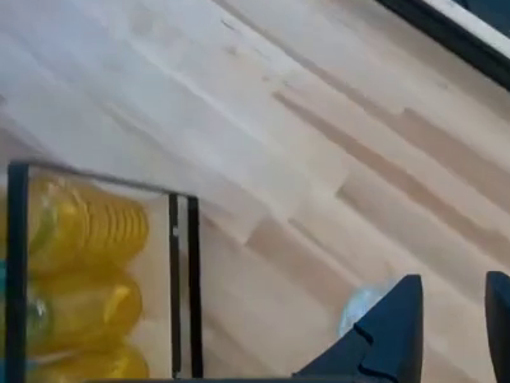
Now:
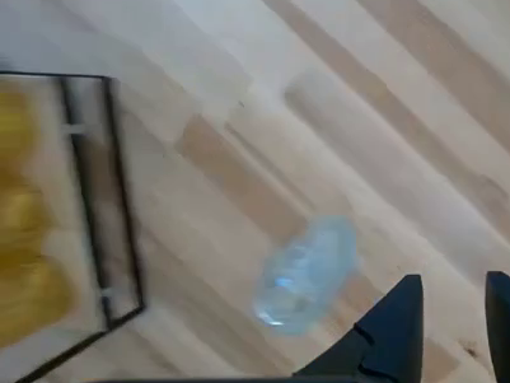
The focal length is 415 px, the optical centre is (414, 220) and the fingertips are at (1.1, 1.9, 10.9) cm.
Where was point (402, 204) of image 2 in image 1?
[434, 263]
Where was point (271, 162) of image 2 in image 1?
[327, 245]
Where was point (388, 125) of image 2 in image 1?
[417, 205]
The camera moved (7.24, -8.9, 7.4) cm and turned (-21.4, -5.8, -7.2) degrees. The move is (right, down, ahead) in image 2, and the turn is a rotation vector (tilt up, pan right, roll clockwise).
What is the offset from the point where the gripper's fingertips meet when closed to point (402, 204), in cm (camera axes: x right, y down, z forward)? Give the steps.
In image 1: (434, 263)
Lens distortion: small
With the camera's turn undone = (434, 263) rotated by (21.4, 5.8, 7.2) degrees = (482, 110)
Parallax in y = 110 - 204 = -94 px
Pixels from centre = 110 - 220 = -110 px
Depth = (focal length × move down - pixels from centre × move ahead) / parallax = (415 × (-8.9) - (-110) × 7.4) / (-94) = (-3693.5 - (-814)) / (-94) = -2879.5 / (-94) = 30.6 cm
Right of the camera = (x - centre x) × depth / focal length = (402 - 414) × 30.6 / 415 = -0.9 cm
Down from the camera = (y - centre y) × depth / focal length = (204 - 220) × 30.6 / 415 = -1.2 cm
Offset = (right, down, depth) - fingertips = (-0.9, -1.2, 30.6) - (1.1, 1.9, 10.9) = (-2.0, -3.1, 19.7) cm
Between the fingers? no
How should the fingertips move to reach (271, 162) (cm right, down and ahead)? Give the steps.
In image 1: (327, 245)
Lens distortion: small
With the camera's turn undone = (327, 245) rotated by (21.4, 5.8, 7.2) degrees = (375, 78)
Parallax in x = 375 - 271 = 104 px
Pixels from centre = 375 - 414 = -39 px
Depth = (focal length × move right - pixels from centre × move ahead) / parallax = (415 × 7.24 - (-39) × 7.4) / 104 = (3004.6 - (-288.6)) / 104 = 3293.2 / 104 = 31.7 cm
Right of the camera = (x - centre x) × depth / focal length = (271 - 414) × 31.7 / 415 = -10.9 cm
Down from the camera = (y - centre y) × depth / focal length = (162 - 220) × 31.7 / 415 = -4.4 cm
Offset = (right, down, depth) - fingertips = (-10.9, -4.4, 31.7) - (1.1, 1.9, 10.9) = (-12.0, -6.3, 20.8) cm
Between the fingers? no
